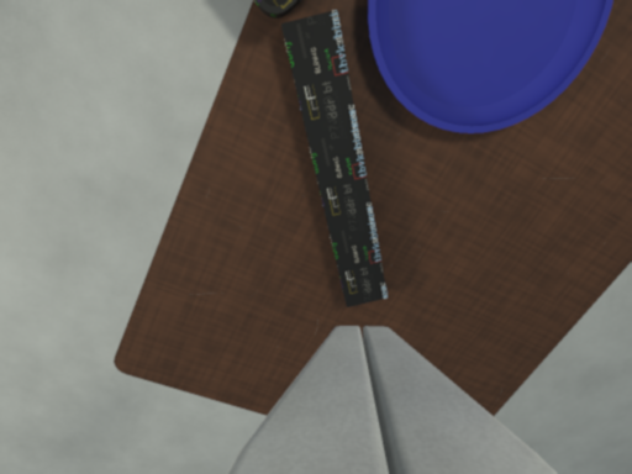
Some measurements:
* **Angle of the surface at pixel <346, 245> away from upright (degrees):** 90
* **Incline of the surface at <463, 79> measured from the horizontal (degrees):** 0
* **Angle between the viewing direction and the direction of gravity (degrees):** 25
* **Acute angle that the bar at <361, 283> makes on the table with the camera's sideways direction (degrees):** 77
